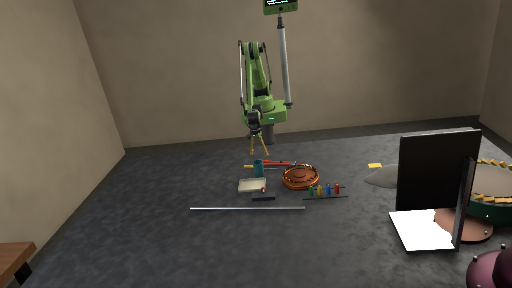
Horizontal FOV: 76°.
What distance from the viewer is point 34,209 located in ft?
10.138

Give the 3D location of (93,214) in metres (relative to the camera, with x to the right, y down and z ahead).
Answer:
(-1.026, 0.445, 2.066)

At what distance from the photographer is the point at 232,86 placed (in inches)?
176.79

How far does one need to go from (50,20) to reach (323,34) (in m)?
3.122

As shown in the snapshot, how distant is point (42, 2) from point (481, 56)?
5.136m

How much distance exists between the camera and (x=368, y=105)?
14.727ft

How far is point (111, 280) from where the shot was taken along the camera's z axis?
1.551m

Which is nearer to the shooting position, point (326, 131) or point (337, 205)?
point (337, 205)

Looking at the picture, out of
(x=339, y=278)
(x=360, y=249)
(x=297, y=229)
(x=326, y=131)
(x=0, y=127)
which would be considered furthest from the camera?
(x=326, y=131)

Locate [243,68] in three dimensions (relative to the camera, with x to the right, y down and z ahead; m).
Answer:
(-0.167, -1.008, 4.370)

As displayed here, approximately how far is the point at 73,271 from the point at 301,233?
116.0cm

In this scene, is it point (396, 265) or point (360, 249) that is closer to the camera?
point (396, 265)

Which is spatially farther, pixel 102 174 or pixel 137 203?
pixel 102 174

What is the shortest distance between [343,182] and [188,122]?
10.493 ft

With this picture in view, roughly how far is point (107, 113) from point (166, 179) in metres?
2.623

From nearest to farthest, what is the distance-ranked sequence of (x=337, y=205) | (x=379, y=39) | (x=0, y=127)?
(x=337, y=205), (x=0, y=127), (x=379, y=39)

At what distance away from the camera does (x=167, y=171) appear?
2.446 m

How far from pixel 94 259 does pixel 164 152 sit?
10.098ft

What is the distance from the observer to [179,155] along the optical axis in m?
2.664

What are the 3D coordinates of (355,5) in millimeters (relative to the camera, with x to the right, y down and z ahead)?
(1199, -1669, 3943)

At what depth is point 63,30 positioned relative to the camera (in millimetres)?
3726

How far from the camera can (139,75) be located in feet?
14.778

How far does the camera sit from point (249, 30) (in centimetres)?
414.9
